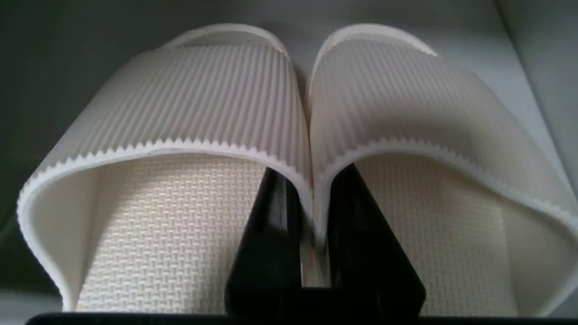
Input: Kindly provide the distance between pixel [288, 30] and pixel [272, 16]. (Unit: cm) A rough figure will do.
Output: Around 2 centimetres.
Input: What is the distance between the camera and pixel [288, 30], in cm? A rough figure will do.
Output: Depth: 22 centimetres.
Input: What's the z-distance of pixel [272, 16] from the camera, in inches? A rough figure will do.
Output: It's roughly 9 inches from the lens.
